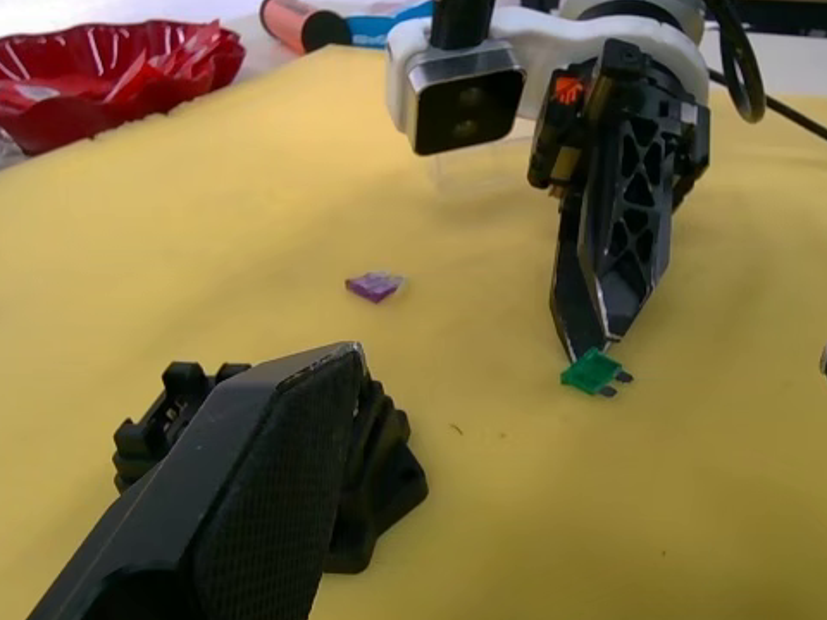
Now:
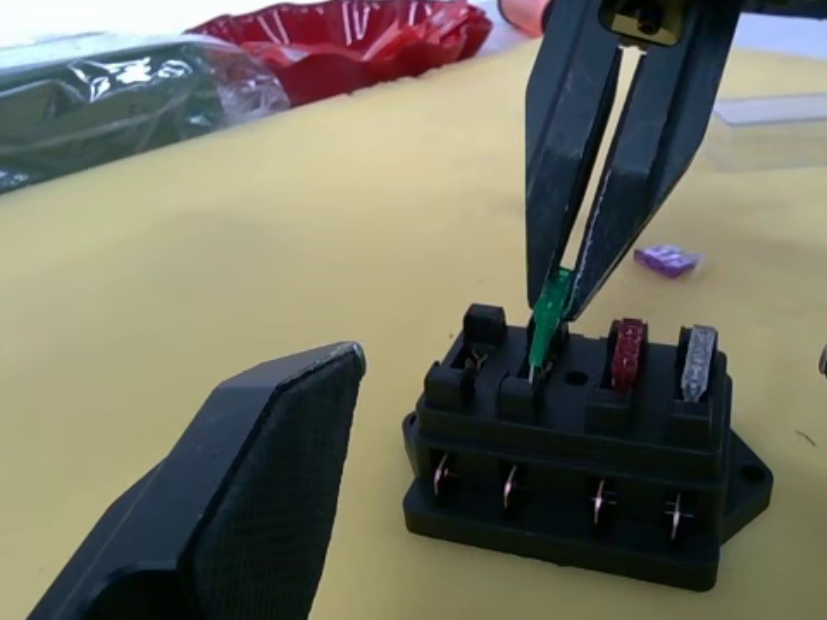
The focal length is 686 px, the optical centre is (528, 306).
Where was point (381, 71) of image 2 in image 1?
[125, 111]
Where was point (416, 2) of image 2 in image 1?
[168, 27]
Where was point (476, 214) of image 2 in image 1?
[210, 262]
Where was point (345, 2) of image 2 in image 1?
[89, 29]
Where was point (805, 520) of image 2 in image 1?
[449, 502]
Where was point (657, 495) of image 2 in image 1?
hidden
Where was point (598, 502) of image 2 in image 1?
hidden
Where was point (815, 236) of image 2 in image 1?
[510, 249]
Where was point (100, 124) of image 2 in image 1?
out of view
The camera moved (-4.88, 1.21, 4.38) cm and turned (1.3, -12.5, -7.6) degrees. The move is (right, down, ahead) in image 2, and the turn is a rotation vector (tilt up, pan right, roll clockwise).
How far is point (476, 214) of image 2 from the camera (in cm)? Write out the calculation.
Match in image 1: (210, 262)
Lens distortion: small
Without the rotation = (210, 262) rotated by (-1.3, 12.5, 7.6) degrees = (384, 251)
Disparity in x = 384 - 476 = -92 px
Pixels from centre = 384 - 528 = -144 px
Depth = (focal length * move right - pixels from centre * move ahead) / disparity = (686 * (-4.88) - (-144) * 4.38) / (-92) = (-3347.68 - (-630.72)) / (-92) = -2716.96 / (-92) = 29.5 cm
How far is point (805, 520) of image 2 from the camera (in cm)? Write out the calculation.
Match in image 1: (449, 502)
Lens distortion: small
Without the rotation = (449, 502) rotated by (-1.3, 12.5, 7.6) degrees = (572, 516)
Disparity in x = 572 - 805 = -233 px
Pixels from centre = 572 - 528 = 44 px
Depth = (focal length * move right - pixels from centre * move ahead) / disparity = (686 * (-4.88) - 44 * 4.38) / (-233) = (-3347.68 - 192.72) / (-233) = -3540.4 / (-233) = 15.2 cm
